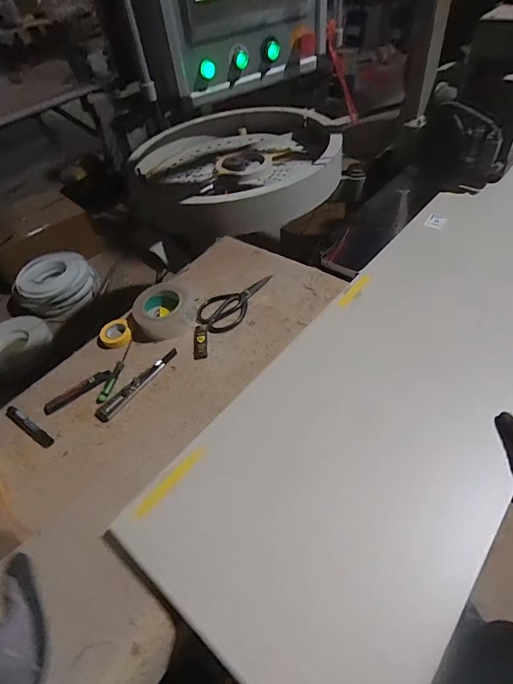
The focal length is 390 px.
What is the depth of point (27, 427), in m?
0.69
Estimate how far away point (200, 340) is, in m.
0.78
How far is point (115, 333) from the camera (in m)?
0.81
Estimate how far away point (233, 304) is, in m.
0.85
